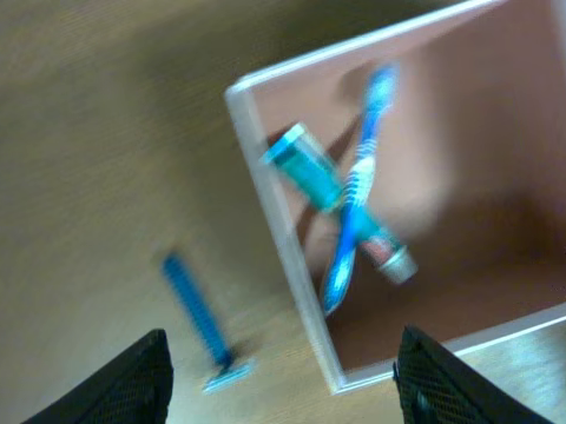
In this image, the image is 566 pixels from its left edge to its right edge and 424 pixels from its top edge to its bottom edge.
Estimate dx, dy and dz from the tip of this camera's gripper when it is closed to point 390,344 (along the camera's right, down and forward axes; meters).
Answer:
(0.073, 0.056, 0.162)

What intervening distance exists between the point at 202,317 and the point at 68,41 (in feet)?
0.780

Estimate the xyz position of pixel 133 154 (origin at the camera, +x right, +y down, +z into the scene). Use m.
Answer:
(-0.117, -0.045, 0.302)

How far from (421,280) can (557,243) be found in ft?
0.338

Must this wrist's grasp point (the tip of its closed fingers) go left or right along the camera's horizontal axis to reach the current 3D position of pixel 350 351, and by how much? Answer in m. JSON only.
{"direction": "right", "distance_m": 0.047}

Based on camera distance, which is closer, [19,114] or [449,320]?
[449,320]

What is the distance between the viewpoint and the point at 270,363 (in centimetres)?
32.7

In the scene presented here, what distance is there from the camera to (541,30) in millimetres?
227

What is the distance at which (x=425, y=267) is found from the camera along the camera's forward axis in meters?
0.314

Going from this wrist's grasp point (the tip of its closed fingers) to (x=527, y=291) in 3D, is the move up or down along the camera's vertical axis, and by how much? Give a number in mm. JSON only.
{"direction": "down", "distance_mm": 22}

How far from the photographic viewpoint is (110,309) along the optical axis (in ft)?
1.048

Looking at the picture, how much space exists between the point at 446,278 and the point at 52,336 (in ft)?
1.095

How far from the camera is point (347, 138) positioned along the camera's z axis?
30.0cm

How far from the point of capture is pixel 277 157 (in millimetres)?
291

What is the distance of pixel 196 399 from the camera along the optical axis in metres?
0.332

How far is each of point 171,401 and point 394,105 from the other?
310 mm

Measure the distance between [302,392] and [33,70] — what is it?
34.0cm

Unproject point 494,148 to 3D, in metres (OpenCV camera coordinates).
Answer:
(0.168, -0.050, 0.301)

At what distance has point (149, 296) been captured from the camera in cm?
31.8

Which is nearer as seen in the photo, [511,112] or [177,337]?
[511,112]

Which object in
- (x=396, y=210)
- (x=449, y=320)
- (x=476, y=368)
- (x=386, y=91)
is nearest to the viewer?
(x=449, y=320)

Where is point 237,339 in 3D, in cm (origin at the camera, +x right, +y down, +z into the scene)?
(-3.8, 10.8, 32.4)

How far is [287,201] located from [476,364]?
0.721ft

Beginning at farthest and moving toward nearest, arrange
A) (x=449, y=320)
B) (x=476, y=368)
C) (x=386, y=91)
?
1. (x=476, y=368)
2. (x=386, y=91)
3. (x=449, y=320)

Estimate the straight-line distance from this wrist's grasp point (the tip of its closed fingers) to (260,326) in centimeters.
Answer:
23.7

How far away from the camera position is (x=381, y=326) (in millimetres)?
286

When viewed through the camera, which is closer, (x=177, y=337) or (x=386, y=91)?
(x=386, y=91)
